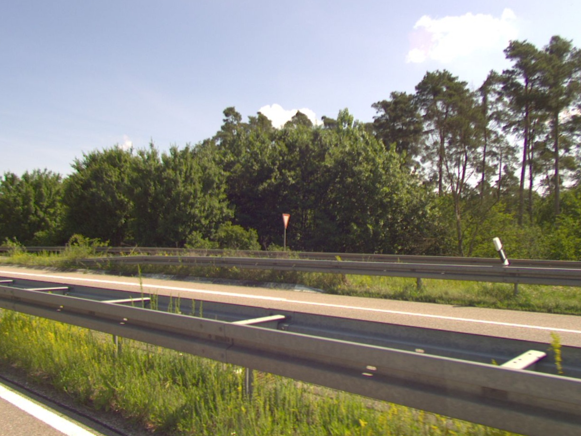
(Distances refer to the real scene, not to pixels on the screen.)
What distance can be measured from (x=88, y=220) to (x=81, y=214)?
73cm

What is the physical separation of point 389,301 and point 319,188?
89.0ft

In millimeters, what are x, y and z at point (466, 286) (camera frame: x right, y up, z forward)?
(3759, -1429, 10213)

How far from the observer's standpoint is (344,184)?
112 feet

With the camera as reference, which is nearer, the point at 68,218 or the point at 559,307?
the point at 559,307

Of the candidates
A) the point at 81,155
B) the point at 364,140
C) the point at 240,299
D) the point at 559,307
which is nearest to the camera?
the point at 559,307

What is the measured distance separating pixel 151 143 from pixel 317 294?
27.0 metres

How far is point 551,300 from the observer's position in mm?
8994

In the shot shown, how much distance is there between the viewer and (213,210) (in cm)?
3296

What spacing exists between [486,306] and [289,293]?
14.3 feet

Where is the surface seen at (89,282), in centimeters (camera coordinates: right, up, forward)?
(-642, -200, 1492)

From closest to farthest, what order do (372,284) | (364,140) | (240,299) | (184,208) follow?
(240,299) → (372,284) → (184,208) → (364,140)

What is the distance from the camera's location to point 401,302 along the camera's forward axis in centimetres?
962

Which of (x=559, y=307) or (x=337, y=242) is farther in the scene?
(x=337, y=242)

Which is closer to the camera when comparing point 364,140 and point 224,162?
point 364,140

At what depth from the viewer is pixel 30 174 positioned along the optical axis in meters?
48.7

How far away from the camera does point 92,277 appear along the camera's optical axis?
1681 cm

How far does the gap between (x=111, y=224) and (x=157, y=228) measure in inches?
183

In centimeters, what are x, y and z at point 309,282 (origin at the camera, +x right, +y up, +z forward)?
(49, -161, 1209)

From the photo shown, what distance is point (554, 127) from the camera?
155 feet

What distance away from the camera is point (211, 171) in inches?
1357

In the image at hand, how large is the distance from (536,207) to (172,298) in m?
45.8

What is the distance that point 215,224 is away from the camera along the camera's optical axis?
35516 mm
